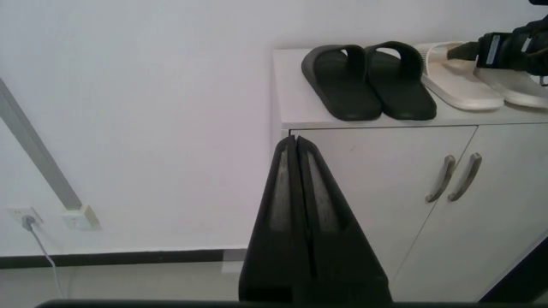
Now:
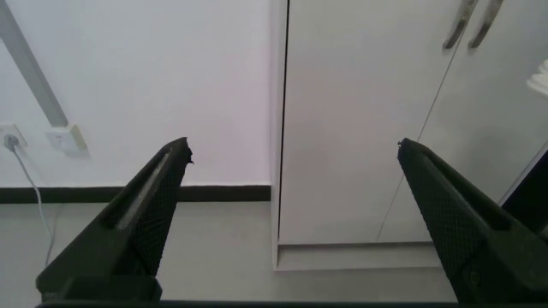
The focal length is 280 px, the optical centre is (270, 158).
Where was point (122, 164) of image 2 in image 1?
[132, 234]
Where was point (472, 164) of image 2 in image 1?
[454, 266]
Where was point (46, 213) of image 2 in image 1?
[60, 274]
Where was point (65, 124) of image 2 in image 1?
[79, 207]
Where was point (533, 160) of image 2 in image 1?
[509, 261]
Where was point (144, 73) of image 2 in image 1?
[153, 166]
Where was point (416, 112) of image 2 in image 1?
[403, 238]
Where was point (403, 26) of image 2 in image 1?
[390, 190]
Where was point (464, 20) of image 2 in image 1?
[443, 188]
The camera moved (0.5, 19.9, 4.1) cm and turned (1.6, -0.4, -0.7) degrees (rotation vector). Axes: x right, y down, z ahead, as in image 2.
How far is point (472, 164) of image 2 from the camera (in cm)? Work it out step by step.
Match in image 1: (454, 266)
Lens distortion: small
With the camera's turn undone = (454, 266) rotated by (-1.6, 0.4, 0.7) degrees = (458, 278)
Shift in y = 278 - 164 = 114 px
Pixels from centre = 278 - 158 = 120 px
Depth = (focal length × move down - pixels from centre × move ahead) / shift = (280 × 19.9 - 120 × 4.1) / 114 = (5572 - 492) / 114 = 5080 / 114 = 44.6 cm
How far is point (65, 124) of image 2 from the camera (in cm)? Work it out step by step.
Match in image 1: (79, 207)
Lens distortion: small
With the camera's turn undone = (79, 207) rotated by (-1.6, 0.4, 0.7) degrees = (80, 213)
Shift in y = 213 - 124 = 89 px
Pixels from centre = 213 - 158 = 55 px
Depth = (focal length × move down - pixels from centre × move ahead) / shift = (280 × 19.9 - 55 × 4.1) / 89 = (5572 - 225.5) / 89 = 5346.5 / 89 = 60.1 cm
